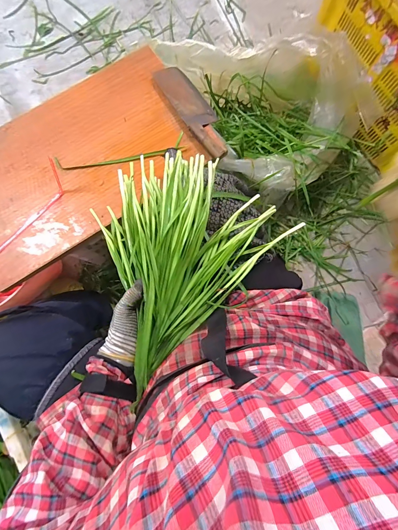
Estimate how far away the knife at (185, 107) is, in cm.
61.2
